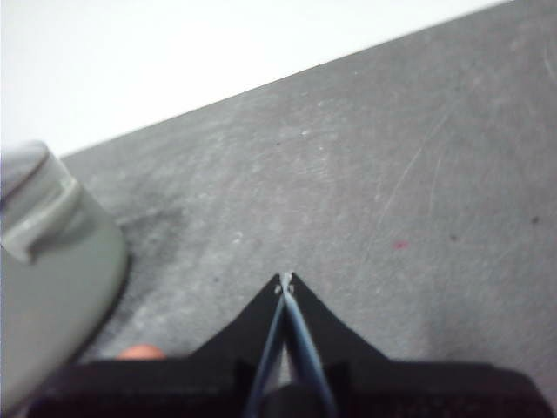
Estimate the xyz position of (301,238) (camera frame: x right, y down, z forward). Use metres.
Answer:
(0.014, 0.027, 0.346)

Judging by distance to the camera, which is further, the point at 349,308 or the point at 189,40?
the point at 189,40

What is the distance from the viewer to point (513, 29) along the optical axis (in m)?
0.527

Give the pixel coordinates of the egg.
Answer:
(141, 353)

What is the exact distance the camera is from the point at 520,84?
40.8 centimetres

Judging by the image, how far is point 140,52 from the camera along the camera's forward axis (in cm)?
75.2

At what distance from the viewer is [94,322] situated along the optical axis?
32.8 centimetres

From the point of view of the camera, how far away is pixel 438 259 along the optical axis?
0.270m

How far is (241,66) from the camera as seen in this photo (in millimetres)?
753

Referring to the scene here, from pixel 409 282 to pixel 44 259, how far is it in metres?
0.262

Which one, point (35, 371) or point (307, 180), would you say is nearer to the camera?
point (35, 371)

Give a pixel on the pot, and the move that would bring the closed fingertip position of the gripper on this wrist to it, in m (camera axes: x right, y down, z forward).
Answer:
(52, 262), offset (-0.174, 0.015, 0.161)

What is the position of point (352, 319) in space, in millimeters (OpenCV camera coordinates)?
(44, 74, 260)

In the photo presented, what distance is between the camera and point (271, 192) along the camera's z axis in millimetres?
427

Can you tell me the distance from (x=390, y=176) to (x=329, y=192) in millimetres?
59

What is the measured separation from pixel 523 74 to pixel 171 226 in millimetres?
422

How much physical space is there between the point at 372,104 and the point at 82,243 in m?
0.373

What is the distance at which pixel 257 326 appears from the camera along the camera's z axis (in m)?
0.092

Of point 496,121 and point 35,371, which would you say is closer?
point 35,371
